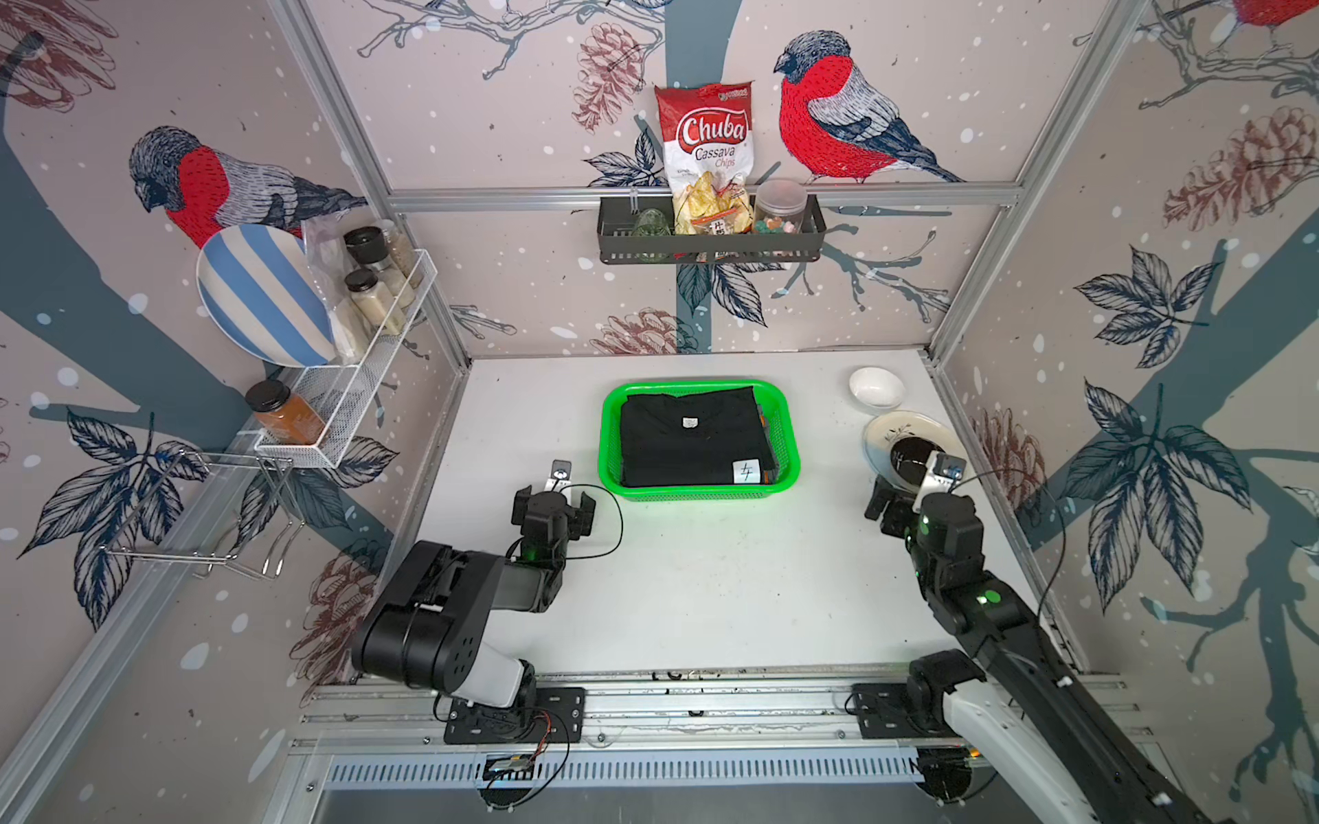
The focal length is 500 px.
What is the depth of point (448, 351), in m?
1.219
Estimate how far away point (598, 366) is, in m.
1.237
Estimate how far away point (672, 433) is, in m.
1.014
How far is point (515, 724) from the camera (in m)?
0.676
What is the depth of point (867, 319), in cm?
124.1
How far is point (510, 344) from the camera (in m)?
1.245
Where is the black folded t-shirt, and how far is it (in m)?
(703, 437), 1.013 m
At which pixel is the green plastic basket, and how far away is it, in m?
(779, 402), 1.030 m
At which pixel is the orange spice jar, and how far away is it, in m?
(284, 417), 0.620 m
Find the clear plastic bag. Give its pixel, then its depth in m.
(329, 261), 0.717 m
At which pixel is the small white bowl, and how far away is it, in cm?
(873, 387), 112.7 cm
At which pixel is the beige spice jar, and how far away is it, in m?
(380, 310), 0.784 m
